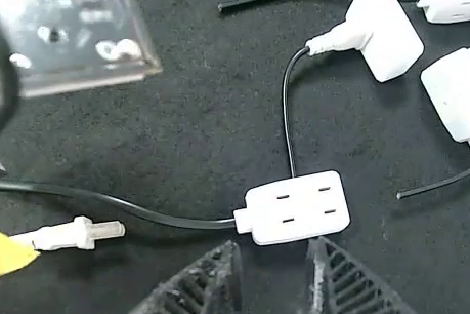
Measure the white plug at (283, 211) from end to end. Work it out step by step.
Physical size ~ 5.7 cm
Opposite edges: (236, 221), (345, 199)
Apparent size = sqrt((345 - 236)**2 + (221 - 199)**2) = 111 px
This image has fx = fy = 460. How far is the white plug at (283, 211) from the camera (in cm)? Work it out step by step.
Distance from the camera = focal length * physical size / apparent size = 460 * 5.7 / 111 = 23.6 cm
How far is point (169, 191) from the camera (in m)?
0.248
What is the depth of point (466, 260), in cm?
27.0
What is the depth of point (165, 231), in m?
0.243
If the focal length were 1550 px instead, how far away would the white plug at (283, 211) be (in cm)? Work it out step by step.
Distance from the camera = focal length * physical size / apparent size = 1550 * 5.7 / 111 = 79.6 cm
